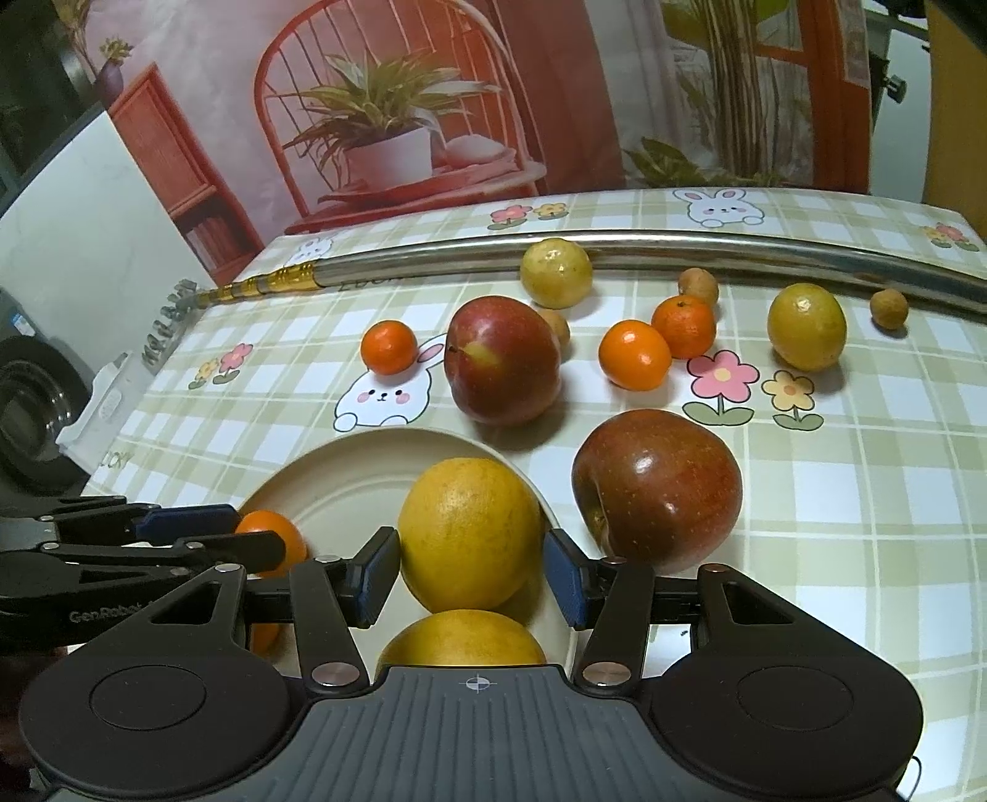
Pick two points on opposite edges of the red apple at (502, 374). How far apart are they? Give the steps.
Real size: about 6.7 cm
Endpoints: (502, 297), (502, 425)
Size in pixels = 425 - 297 = 128 px
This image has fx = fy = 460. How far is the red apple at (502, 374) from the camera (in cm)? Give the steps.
Depth = focal length * real size / size in pixels = 460 * 6.7 / 128 = 24.1 cm
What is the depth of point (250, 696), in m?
0.048
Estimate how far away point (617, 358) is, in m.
0.228
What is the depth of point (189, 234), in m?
0.776
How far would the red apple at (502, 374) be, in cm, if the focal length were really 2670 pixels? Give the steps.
Depth = focal length * real size / size in pixels = 2670 * 6.7 / 128 = 139.8 cm
